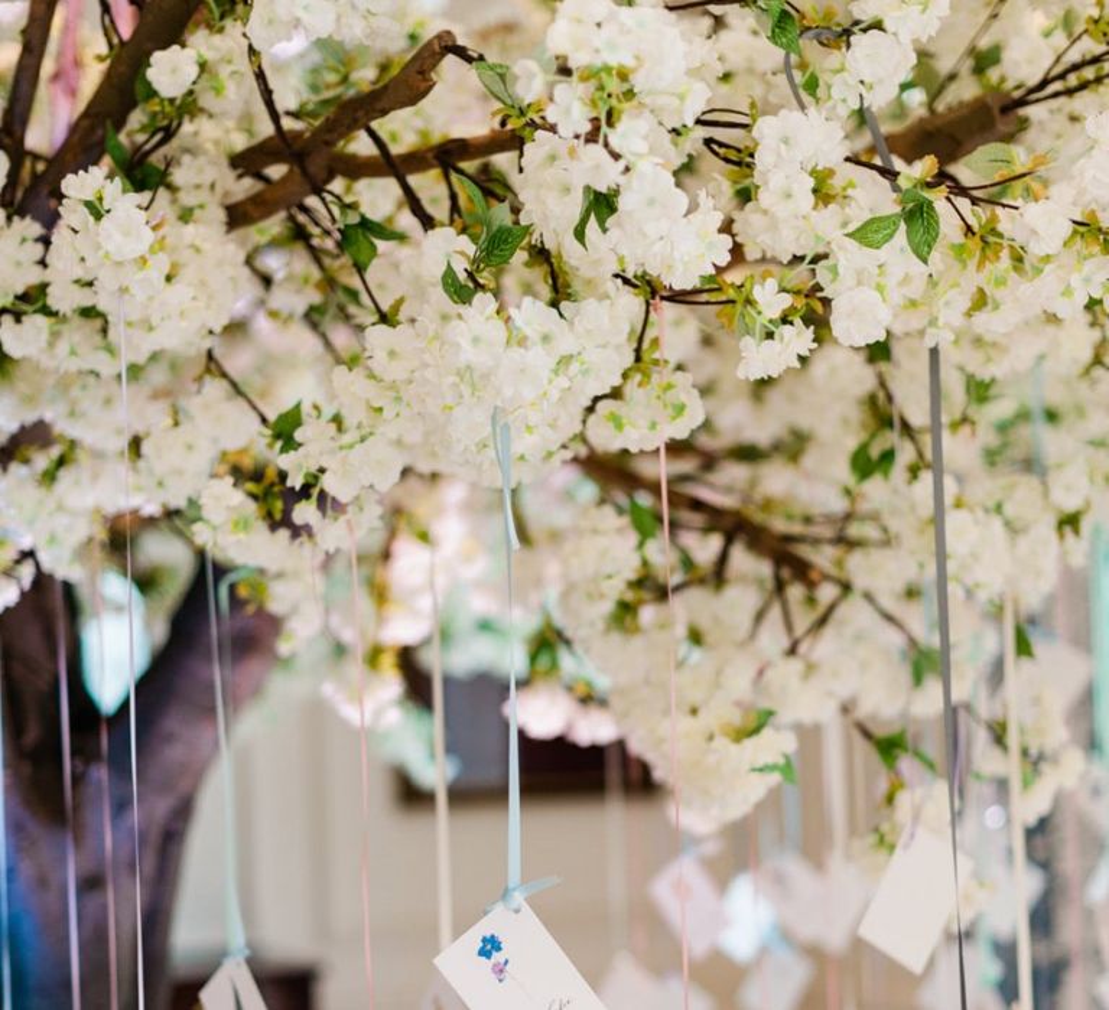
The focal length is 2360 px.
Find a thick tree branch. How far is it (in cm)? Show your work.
Location: (722, 517)
Opposite edges: (586, 456), (838, 580)
Size in pixels = sqrt((838 - 586)^2 + (580 - 456)^2) = 281 px
True size: about 19.5 cm
Distance = focal length * true size / size in pixels = 2360 * 19.5 / 281 = 163.8 cm
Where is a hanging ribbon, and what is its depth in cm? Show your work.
Location: (511, 546)
Opposite edges: (498, 407), (516, 909)
Size in pixels = sqrt((516 - 498)^2 + (909 - 407)^2) = 502 px
True size: about 26.6 cm
Distance = focal length * true size / size in pixels = 2360 * 26.6 / 502 = 125.1 cm
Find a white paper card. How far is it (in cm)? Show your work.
Location: (911, 901)
Opposite edges: (897, 961), (930, 831)
Size in pixels = sqrt((930 - 897)^2 + (961 - 831)^2) = 134 px
True size: about 8.2 cm
Distance = focal length * true size / size in pixels = 2360 * 8.2 / 134 = 144.4 cm
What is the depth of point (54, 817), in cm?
152.6
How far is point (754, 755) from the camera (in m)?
1.498
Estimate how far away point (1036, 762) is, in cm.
164.1
